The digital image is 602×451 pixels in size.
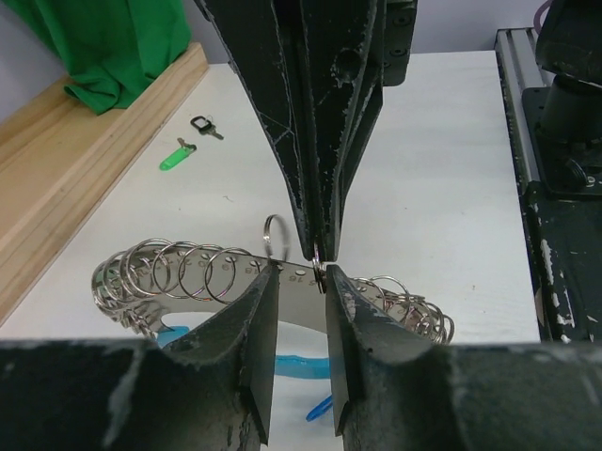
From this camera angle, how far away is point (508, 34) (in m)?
0.599

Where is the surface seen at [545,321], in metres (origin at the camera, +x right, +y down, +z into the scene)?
(0.178, 0.073, 0.271)

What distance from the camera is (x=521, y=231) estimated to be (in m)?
0.330

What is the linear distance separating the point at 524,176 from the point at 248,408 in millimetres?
397

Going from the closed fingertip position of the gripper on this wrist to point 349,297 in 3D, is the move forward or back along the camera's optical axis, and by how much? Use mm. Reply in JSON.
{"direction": "back", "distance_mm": 44}

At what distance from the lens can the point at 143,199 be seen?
0.451m

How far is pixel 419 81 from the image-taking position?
1.769ft

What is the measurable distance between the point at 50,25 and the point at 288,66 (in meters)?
0.658

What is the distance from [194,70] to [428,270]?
0.542 m

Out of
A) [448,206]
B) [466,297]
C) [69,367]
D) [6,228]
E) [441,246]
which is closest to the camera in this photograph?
[69,367]

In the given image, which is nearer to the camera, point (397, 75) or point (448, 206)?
point (397, 75)

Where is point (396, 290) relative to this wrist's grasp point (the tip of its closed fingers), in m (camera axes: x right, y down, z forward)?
(0.078, 0.037, 0.160)

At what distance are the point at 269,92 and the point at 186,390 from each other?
0.091m

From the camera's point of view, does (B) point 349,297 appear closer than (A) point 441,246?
Yes

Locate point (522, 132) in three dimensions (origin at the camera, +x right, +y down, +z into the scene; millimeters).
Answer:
(248, -107, 418)

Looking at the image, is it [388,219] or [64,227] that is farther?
[64,227]

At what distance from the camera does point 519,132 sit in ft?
1.372

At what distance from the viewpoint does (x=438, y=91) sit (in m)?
0.513

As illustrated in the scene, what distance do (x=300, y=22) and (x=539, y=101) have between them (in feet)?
1.500

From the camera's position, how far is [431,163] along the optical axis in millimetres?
412

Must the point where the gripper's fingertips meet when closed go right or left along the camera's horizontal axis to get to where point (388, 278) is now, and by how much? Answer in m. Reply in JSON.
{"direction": "right", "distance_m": 0.073}

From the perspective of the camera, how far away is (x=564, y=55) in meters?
0.318

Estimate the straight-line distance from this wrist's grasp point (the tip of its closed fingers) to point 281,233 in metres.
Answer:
0.228

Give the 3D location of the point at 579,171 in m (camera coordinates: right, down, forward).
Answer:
(0.262, -0.051, 0.348)

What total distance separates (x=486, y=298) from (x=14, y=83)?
2.430 feet

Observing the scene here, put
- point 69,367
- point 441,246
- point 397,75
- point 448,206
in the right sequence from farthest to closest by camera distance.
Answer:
point 448,206 → point 441,246 → point 397,75 → point 69,367

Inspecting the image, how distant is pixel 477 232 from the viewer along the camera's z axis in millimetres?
337
